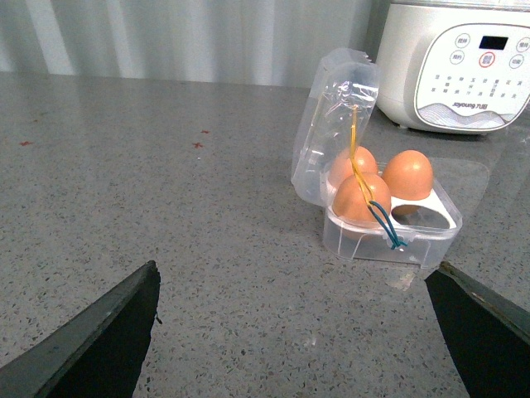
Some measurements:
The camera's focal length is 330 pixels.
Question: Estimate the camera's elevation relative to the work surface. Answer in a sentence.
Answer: The camera is at 16.7 cm.

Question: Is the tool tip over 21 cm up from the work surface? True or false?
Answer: false

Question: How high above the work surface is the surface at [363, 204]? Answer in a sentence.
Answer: Its height is 4.7 cm.

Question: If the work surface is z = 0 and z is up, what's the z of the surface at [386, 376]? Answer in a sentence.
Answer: Its height is 0.0 cm.

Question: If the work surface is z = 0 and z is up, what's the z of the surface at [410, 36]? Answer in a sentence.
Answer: It's 13.1 cm up.

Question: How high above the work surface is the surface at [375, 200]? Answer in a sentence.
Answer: It's 5.0 cm up.

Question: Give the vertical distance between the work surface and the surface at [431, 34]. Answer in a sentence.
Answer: Its height is 13.7 cm.

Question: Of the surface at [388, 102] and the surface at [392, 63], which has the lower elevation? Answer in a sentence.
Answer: The surface at [388, 102] is lower.

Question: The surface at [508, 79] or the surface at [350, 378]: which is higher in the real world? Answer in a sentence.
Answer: It's the surface at [508, 79].

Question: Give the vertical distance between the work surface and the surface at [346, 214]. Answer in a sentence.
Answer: Its height is 3.7 cm.

